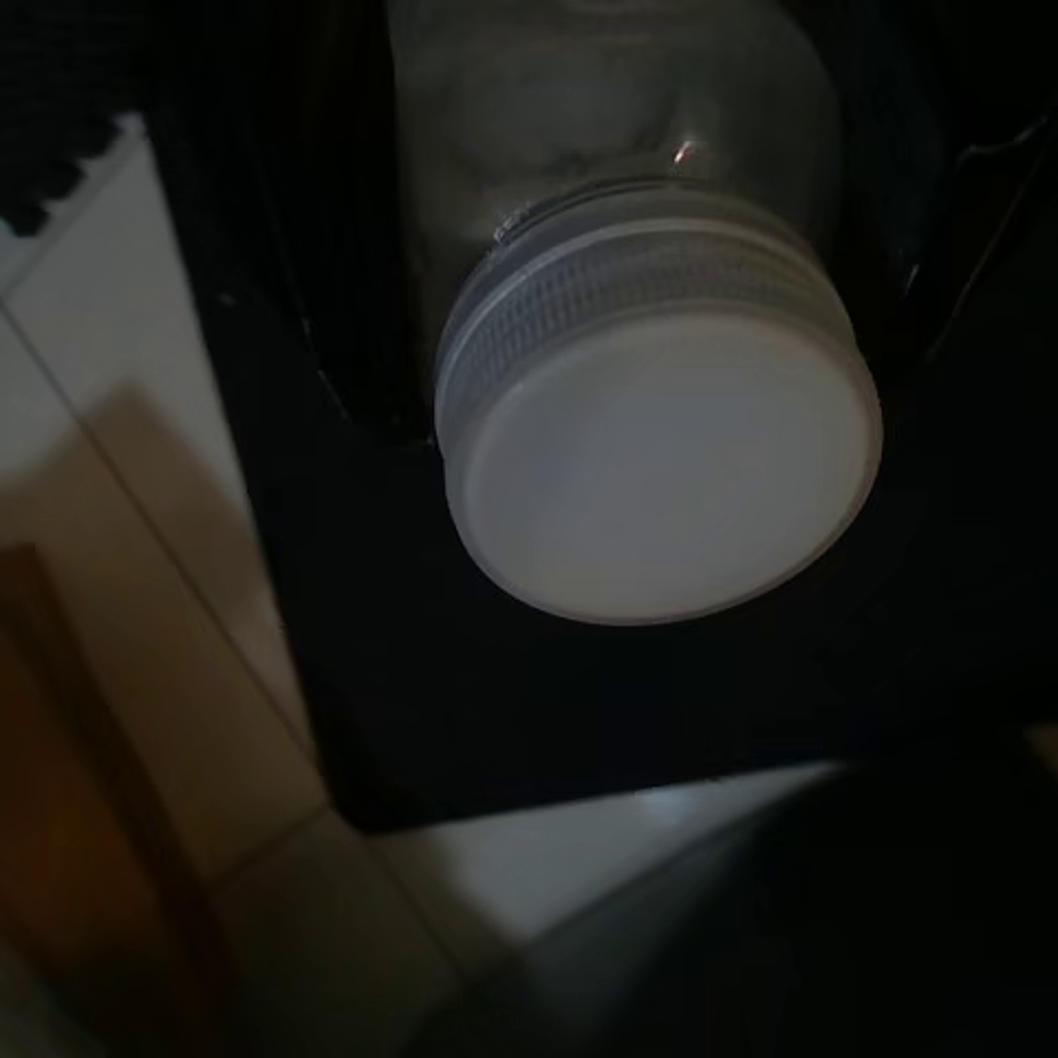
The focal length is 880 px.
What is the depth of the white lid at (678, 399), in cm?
6.7
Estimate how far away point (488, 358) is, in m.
0.066
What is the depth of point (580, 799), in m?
0.752
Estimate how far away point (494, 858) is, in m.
0.789
